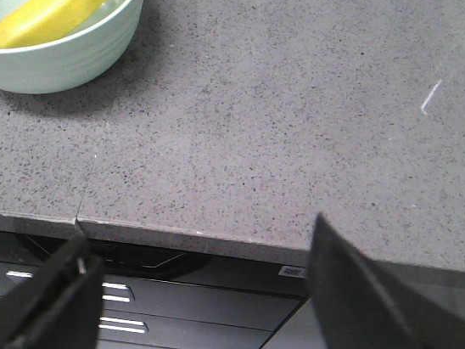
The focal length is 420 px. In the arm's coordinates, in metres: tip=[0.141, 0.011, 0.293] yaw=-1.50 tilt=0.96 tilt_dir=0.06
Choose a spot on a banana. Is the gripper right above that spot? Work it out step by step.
Banana: pixel (62, 2)
Going straight down, the gripper lands: below the picture
Gap right in the picture ≈ -0.113 m
Gap up in the picture ≈ 0.267 m
Picture right, in the arm's axes = (cos(yaw), sin(yaw)) = (cos(-1.50), sin(-1.50)) = (0.071, -0.997)
Picture up, in the arm's axes = (-sin(yaw), cos(yaw)) = (0.997, 0.071)
Move = gap right * picture right + gap up * picture up = -0.113 * (0.071, -0.997) + 0.267 * (0.997, 0.071) = (0.258, 0.132) m
New position = tip + move = (0.141, 0.011) + (0.258, 0.132) = (0.399, 0.143) m
Length of the move = sqrt(0.258^2 + 0.132^2) = 0.290 m
Lined up (within 0.02 m)? 0.290 >= 0.02, so no
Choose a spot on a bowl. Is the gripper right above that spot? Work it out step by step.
Bowl: pixel (53, 60)
Going straight down, the gripper lands: below the picture
Gap right in the picture ≈ -0.103 m
Gap up in the picture ≈ 0.185 m
Picture right, in the arm's axes = (cos(yaw), sin(yaw)) = (cos(-1.50), sin(-1.50)) = (0.071, -0.997)
Picture up, in the arm's axes = (-sin(yaw), cos(yaw)) = (0.997, 0.071)
Move = gap right * picture right + gap up * picture up = -0.103 * (0.071, -0.997) + 0.185 * (0.997, 0.071) = (0.177, 0.116) m
New position = tip + move = (0.141, 0.011) + (0.177, 0.116) = (0.318, 0.127) m
Length of the move = sqrt(0.177^2 + 0.116^2) = 0.212 m
Lined up (within 0.02 m)? 0.212 >= 0.02, so no
